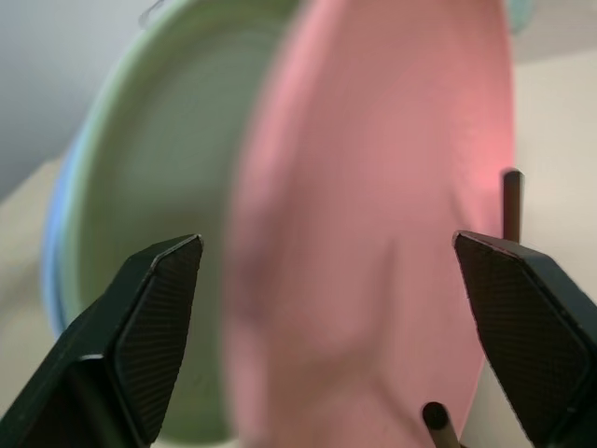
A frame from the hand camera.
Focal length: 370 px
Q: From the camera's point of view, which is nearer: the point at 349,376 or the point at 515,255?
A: the point at 515,255
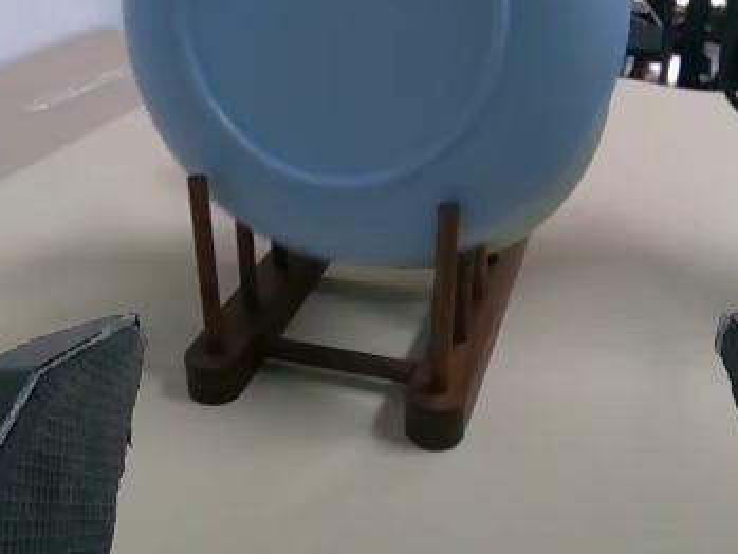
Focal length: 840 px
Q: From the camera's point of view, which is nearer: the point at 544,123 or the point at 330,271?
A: the point at 544,123
